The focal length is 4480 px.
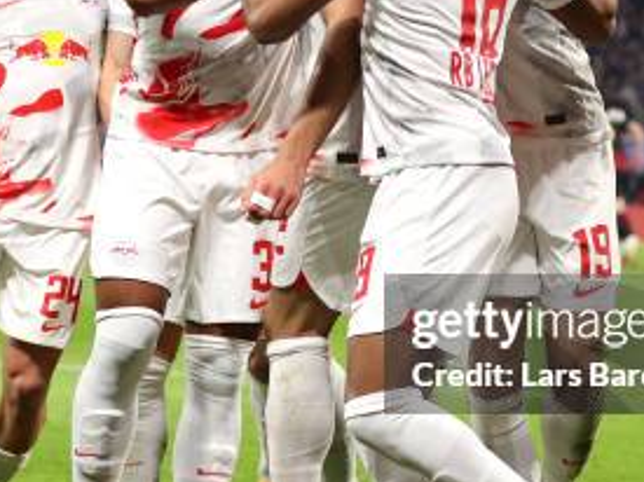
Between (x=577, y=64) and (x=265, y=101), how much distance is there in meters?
0.97

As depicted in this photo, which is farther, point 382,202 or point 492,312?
point 492,312

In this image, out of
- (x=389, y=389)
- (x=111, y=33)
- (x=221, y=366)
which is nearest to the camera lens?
(x=389, y=389)

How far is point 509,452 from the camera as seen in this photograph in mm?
12889

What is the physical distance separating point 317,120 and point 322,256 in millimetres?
1077

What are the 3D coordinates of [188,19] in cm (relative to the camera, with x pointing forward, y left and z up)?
(1312, 39, 65)

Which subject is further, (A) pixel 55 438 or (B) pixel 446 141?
(A) pixel 55 438

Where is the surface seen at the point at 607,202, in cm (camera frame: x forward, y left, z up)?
(1387, -88, 12)

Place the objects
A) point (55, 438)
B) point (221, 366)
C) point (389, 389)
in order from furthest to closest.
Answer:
point (55, 438)
point (221, 366)
point (389, 389)

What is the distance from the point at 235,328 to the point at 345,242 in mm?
439

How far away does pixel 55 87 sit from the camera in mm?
16121

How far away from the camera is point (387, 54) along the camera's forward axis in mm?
11224

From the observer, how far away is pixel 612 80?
76.7 metres

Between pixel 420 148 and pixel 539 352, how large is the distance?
4085 mm

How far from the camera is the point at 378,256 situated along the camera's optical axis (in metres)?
10.9

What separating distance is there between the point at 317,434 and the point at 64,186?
11.2 feet

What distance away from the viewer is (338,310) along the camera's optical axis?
12.9m

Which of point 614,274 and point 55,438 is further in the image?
point 55,438

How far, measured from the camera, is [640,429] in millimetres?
22686

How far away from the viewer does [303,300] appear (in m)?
12.9

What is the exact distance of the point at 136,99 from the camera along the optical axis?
523 inches

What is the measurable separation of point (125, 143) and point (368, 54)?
1.92 meters

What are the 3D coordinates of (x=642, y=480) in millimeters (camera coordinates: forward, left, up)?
(18964, -1356, -1014)
